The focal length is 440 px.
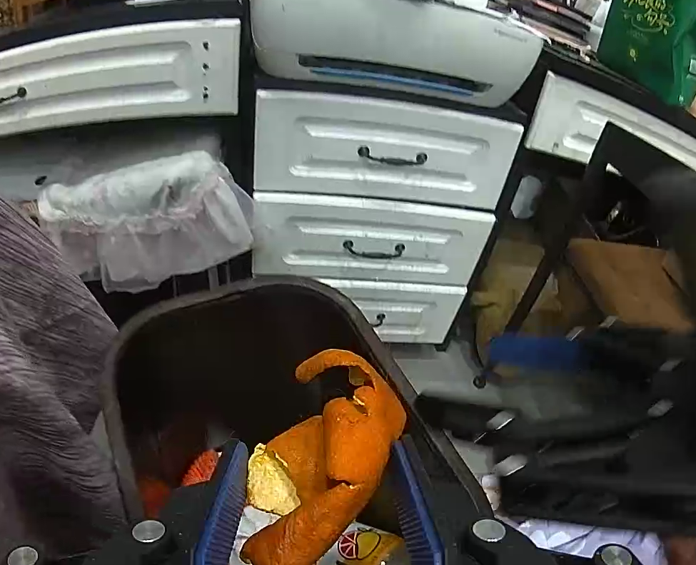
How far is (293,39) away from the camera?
1.690 feet

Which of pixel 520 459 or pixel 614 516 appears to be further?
pixel 520 459

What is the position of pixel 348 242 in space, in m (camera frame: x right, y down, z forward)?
(0.000, -0.071, 0.767)

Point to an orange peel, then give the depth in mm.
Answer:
(334,465), 106 mm

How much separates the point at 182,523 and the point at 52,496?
0.321 ft

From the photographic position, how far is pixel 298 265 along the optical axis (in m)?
0.790

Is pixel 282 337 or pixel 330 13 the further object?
pixel 330 13

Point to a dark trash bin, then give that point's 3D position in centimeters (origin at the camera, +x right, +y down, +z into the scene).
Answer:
(148,344), at (-15.7, 4.6, 31.8)

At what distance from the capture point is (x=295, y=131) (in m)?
0.629

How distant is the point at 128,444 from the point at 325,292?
7.75 inches

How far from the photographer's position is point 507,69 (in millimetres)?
553

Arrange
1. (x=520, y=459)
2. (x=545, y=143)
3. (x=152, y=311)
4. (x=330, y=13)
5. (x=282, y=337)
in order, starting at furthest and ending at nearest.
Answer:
(x=545, y=143), (x=330, y=13), (x=282, y=337), (x=152, y=311), (x=520, y=459)

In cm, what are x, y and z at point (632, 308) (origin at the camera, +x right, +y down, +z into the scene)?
(45.5, 2.7, 59.4)

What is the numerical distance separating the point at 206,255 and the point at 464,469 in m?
0.570

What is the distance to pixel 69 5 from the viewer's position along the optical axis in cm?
56.0

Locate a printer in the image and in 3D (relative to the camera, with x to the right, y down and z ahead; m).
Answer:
[390, 36], at (0.060, -0.326, 0.511)

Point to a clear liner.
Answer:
(148,214)

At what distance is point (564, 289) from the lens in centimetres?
90.5

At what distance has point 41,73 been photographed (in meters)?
0.485

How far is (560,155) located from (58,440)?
31.92 inches

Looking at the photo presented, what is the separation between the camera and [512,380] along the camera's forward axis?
0.984 m
